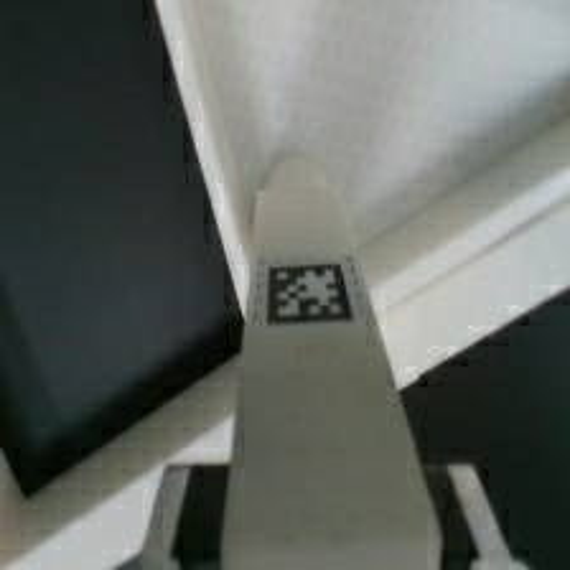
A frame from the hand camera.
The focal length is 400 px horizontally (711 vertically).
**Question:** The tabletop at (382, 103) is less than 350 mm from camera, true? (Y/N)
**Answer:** Y

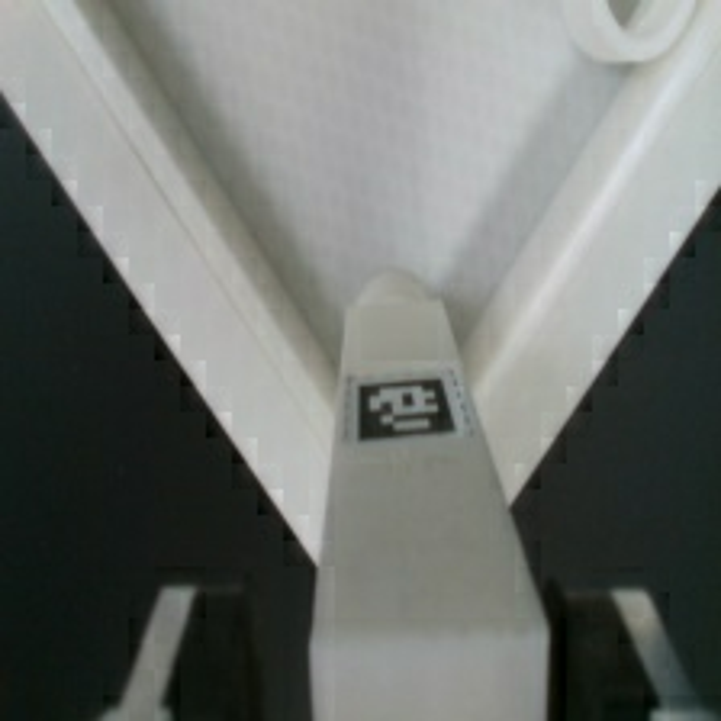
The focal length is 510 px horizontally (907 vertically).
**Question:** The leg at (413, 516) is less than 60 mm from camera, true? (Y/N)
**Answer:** N

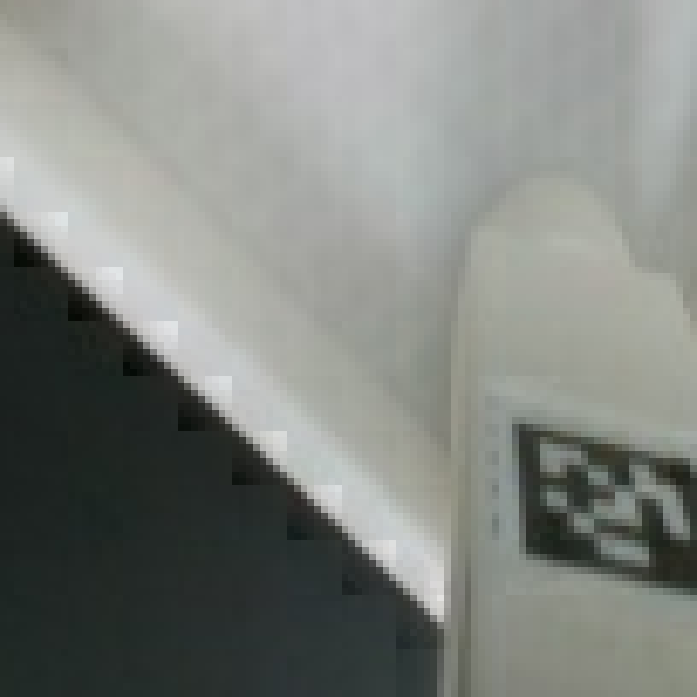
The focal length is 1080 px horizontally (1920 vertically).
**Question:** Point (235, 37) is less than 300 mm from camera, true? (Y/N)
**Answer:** Y

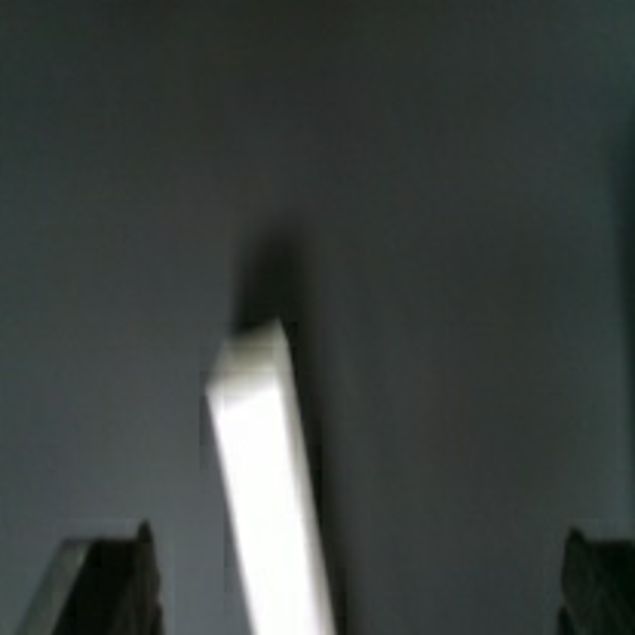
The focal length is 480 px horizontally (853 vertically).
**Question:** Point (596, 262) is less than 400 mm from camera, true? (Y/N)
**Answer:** Y

